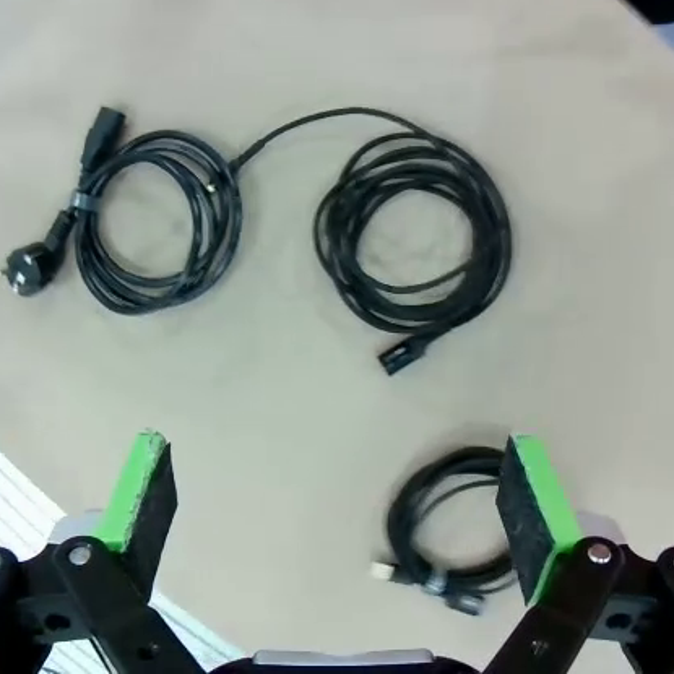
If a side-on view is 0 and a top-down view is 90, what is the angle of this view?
approximately 80°
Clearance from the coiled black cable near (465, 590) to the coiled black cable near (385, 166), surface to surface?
approximately 71 mm
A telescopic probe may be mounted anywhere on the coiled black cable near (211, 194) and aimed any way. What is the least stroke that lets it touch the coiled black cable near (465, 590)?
approximately 193 mm
